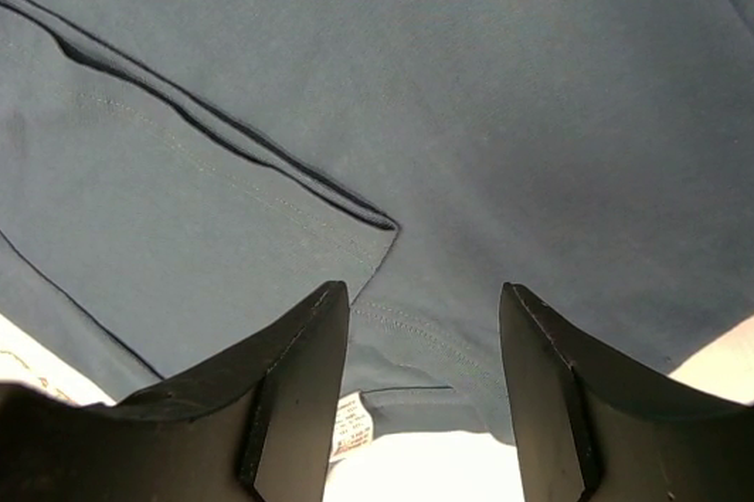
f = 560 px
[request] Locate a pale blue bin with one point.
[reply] There isn't a pale blue bin in this view.
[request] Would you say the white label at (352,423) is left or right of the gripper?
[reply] From what I can see, left.
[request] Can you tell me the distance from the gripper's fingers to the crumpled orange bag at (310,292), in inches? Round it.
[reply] No crumpled orange bag in view, so I can't say.
